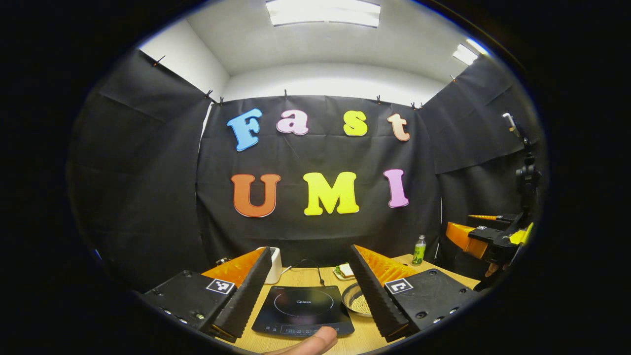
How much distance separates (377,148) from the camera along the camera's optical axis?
1.06m

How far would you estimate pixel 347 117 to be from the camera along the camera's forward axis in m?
1.14

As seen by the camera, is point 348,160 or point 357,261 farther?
point 348,160

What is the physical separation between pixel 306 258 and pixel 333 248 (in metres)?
0.18

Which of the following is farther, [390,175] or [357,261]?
[390,175]

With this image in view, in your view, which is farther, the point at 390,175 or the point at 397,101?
the point at 397,101

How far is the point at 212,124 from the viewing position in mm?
957

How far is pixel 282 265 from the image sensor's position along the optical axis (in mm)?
838

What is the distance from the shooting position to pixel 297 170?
101.8 centimetres

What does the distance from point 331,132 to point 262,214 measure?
79.1 cm

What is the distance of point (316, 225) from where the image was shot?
93.1 cm

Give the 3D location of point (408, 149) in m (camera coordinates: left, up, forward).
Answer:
(-0.720, 0.270, 1.030)

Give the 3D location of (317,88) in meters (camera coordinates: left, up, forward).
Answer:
(-0.046, 1.403, 1.778)

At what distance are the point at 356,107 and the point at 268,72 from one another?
68.84 inches

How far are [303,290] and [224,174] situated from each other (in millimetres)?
881

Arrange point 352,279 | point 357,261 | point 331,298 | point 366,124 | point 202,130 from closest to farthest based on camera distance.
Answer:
point 357,261
point 331,298
point 352,279
point 202,130
point 366,124

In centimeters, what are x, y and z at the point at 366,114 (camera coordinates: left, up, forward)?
(-42.6, 61.8, 114.4)

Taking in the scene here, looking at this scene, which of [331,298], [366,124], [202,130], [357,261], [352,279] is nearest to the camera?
[357,261]

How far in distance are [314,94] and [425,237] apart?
65.17 inches

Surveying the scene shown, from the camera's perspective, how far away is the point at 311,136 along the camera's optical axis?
3.550 ft

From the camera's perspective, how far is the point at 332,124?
1115mm

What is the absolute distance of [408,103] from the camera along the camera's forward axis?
1.21 metres

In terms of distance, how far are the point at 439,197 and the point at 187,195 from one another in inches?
70.05
